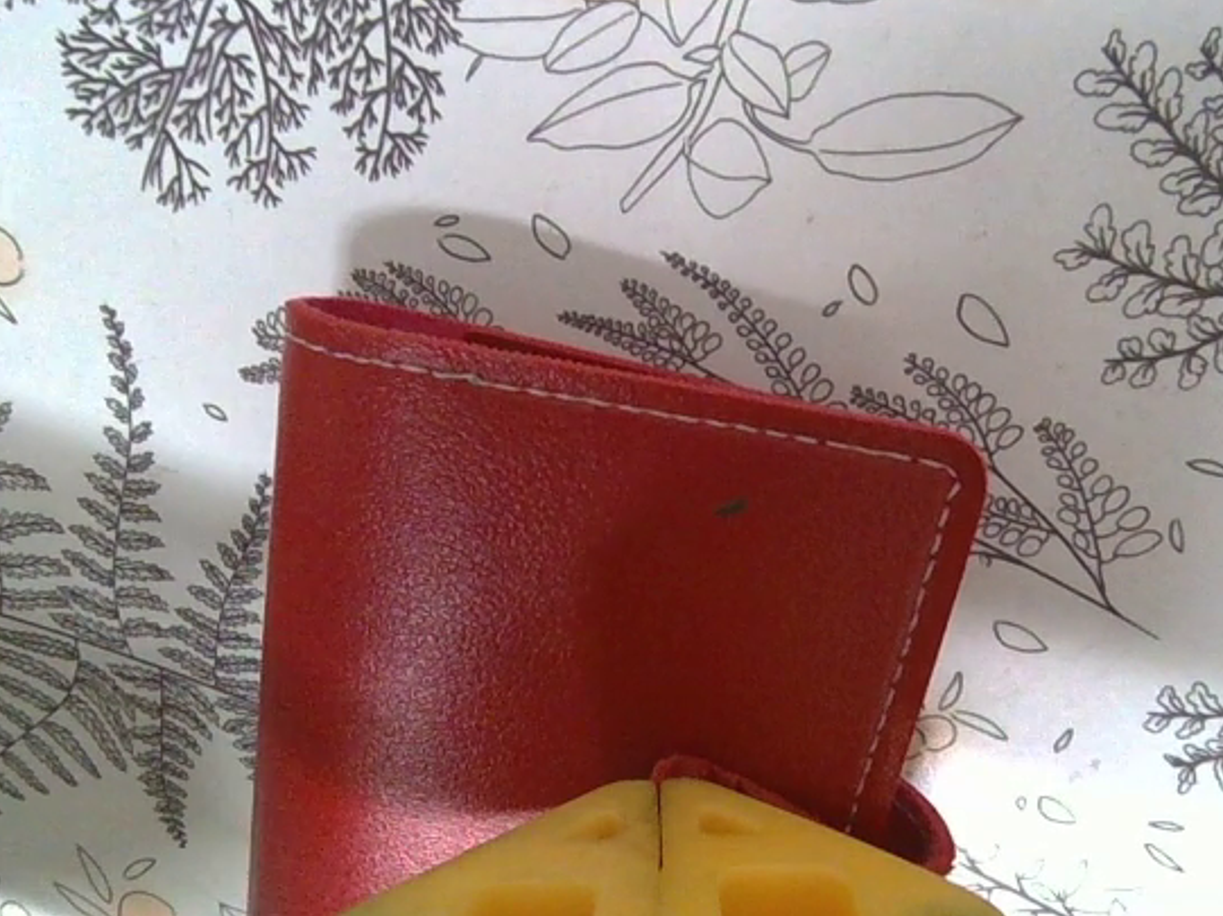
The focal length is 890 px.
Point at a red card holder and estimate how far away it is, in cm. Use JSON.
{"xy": [561, 566], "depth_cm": 8.9}
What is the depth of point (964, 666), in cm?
10.4
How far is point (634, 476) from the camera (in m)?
0.086
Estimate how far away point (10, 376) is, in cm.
11.4
